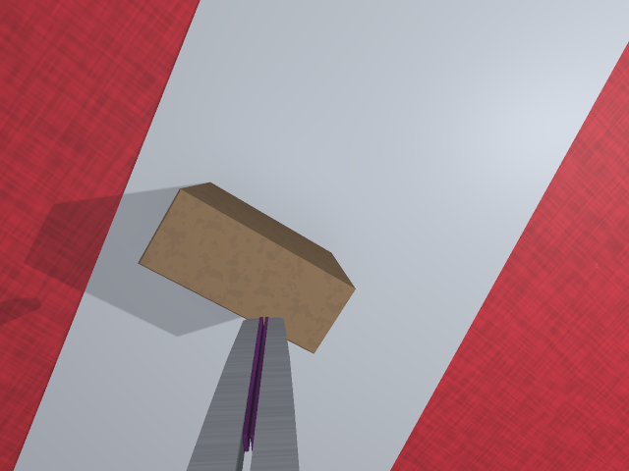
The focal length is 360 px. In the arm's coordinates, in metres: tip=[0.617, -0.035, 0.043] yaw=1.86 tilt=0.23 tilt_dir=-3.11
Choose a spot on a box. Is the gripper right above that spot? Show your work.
Box: at (249, 263)
Spot straight below the gripper: (267, 283)
Error right in the image ~ -0.008 m
Error up in the image ~ 0.010 m
Image right, in the arm's axes = (cos(yaw), sin(yaw)) = (cos(1.86), sin(1.86)) = (-0.285, 0.958)
Image up, in the arm's axes = (-sin(yaw), cos(yaw)) = (-0.958, -0.285)
Move = error right * image right + error up * image up = -0.008 * (-0.285, 0.958) + 0.010 * (-0.958, -0.285) = (-0.007, -0.011) m
Goal = tip + move = (0.617, -0.035) + (-0.007, -0.011) = (0.610, -0.046) m
Distance to move = sqrt((-0.007)**2 + (-0.011)**2) = 0.013 m
Lined up (within 0.02 m)? 0.013 < 0.02, so yes
